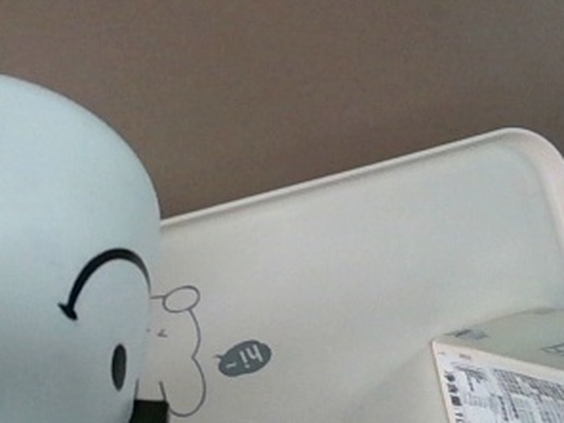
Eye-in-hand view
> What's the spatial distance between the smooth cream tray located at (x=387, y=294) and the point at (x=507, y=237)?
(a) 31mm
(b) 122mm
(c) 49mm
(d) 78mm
d
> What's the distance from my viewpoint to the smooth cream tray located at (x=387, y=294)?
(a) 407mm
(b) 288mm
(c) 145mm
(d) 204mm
a
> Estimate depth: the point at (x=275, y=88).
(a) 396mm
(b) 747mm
a
